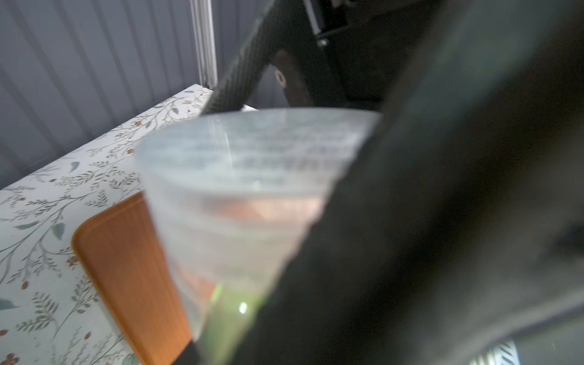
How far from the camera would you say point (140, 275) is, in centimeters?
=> The depth is 29.9 cm.
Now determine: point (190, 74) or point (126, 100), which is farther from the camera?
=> Point (190, 74) is more distant.
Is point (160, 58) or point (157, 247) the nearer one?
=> Point (157, 247) is closer to the camera.
